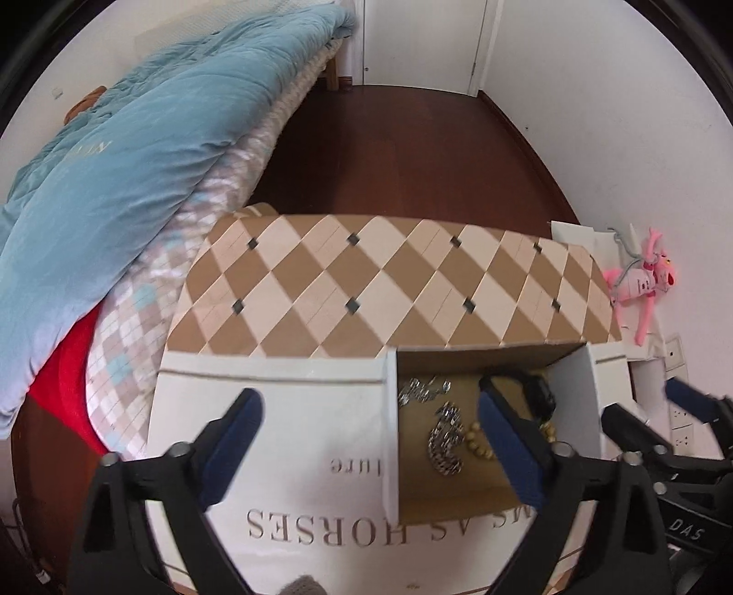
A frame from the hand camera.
- Please tell me the depth of the point at (521,101) as seen from the camera.
[A] 195.9 cm
[B] 108.5 cm
- [B]
- Need depth of the point at (449,438) from the camera.
[A] 38.8 cm
[B] 22.1 cm
- [B]
- Please tell me the depth of the point at (152,245) as seen from the camera.
[A] 28.1 cm
[B] 61.3 cm
[C] 134.0 cm
- [A]
- So how far away from us is the point at (336,396) in this picture?
[A] 24.0 cm
[B] 12.0 cm
- [A]
- In three-dimensional space, how far apart are the point at (268,426) and the point at (336,396)?
[A] 14.2 cm
[B] 3.3 cm
[C] 1.6 cm
[D] 6.9 cm
- [D]
- I'm wondering how far the point at (449,438) is from the point at (152,245).
[A] 40.8 cm
[B] 123.6 cm
[C] 23.4 cm
[D] 71.0 cm
- [A]
- How far from the camera would you say the point at (243,472) is?
[A] 42.8 cm
[B] 20.4 cm
- [B]
